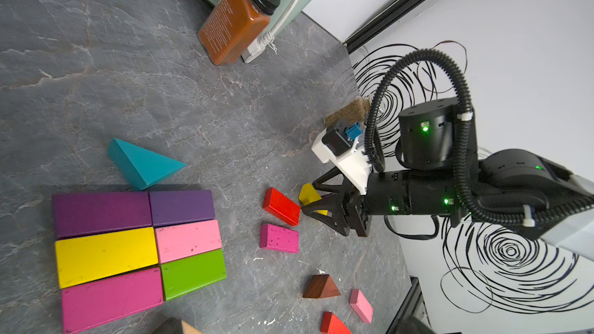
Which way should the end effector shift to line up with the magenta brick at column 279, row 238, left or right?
Relative to the end effector, the magenta brick at column 279, row 238 falls on the left.
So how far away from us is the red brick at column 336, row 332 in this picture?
In this image, the depth of the red brick at column 336, row 332 is roughly 35.0 centimetres.
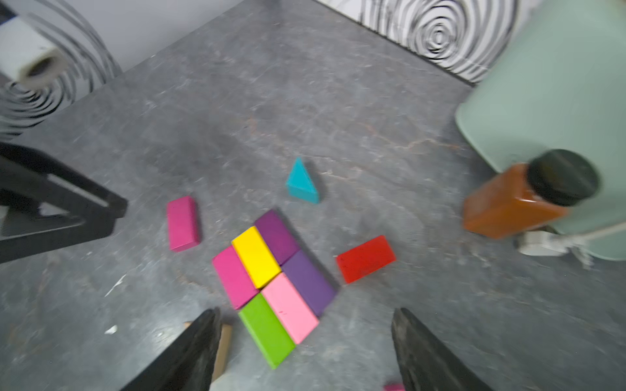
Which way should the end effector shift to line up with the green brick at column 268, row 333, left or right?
Relative to the end effector, the green brick at column 268, row 333 falls on the left.
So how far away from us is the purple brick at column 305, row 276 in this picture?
In this image, the depth of the purple brick at column 305, row 276 is roughly 23.8 centimetres.
